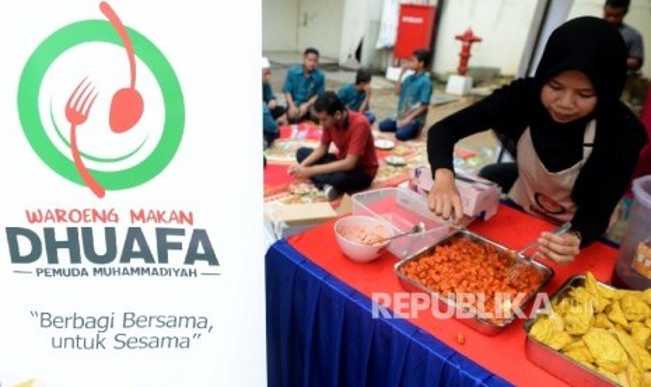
Question: Between the stainless steel tray at pixel 451,303 and the white bowl at pixel 361,237, which is nearer the lens? Reply in plain English.
Answer: The stainless steel tray is closer.

Question: For my lab report, what is the width of the white bowl at pixel 361,237? Give it in m. Reply in plain English.
Answer: About 0.13 meters, judging by the image.

